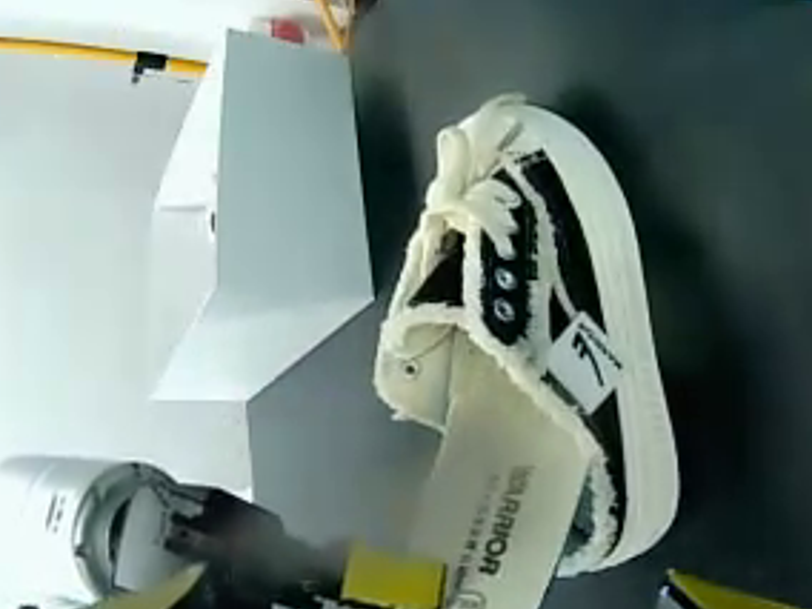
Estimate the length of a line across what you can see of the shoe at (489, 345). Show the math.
Actual span ~ 13.5 cm
Edge pixels: (375, 367), (648, 316)
Apparent span = sqrt((648 - 375)**2 + (367 - 316)**2) = 278 px
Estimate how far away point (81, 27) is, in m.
1.711
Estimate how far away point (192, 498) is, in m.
0.272
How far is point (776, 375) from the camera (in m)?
0.229
